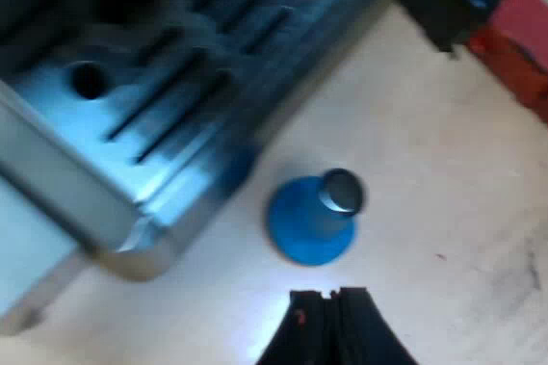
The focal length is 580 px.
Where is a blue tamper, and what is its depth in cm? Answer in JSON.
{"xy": [313, 210], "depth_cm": 27.8}
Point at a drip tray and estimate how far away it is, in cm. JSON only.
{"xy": [142, 91], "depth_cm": 27.0}
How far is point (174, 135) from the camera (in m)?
0.269
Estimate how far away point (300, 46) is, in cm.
29.7
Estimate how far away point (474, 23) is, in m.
0.159
